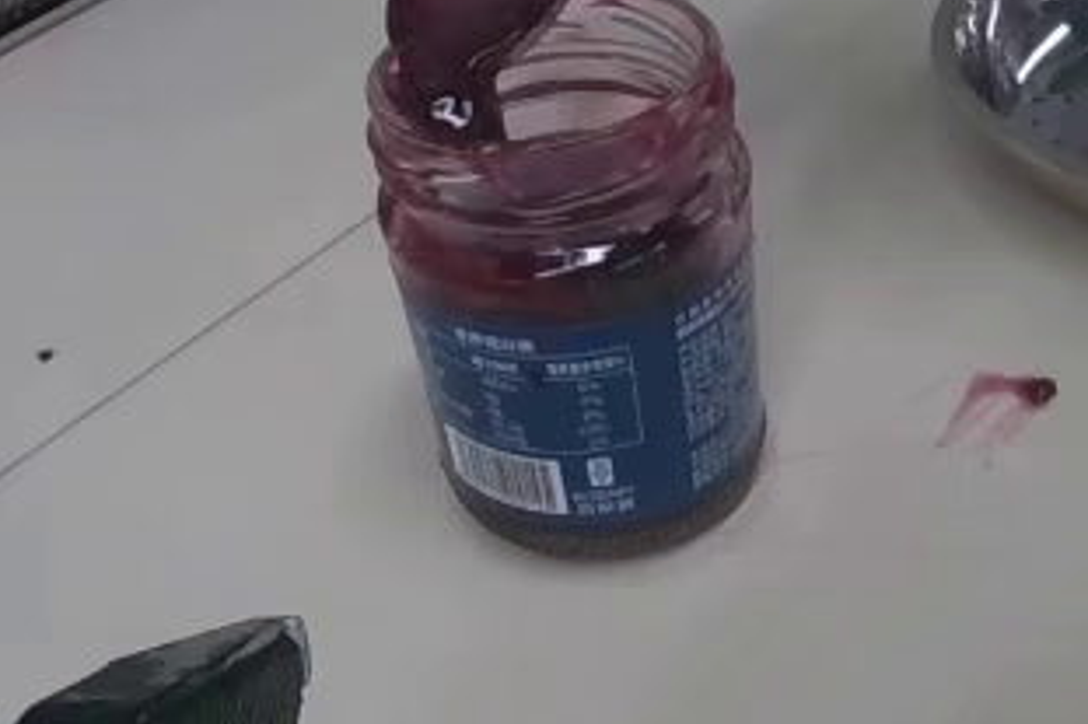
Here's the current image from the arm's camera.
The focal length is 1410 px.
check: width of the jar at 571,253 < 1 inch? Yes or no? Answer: No
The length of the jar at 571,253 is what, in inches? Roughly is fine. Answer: 3
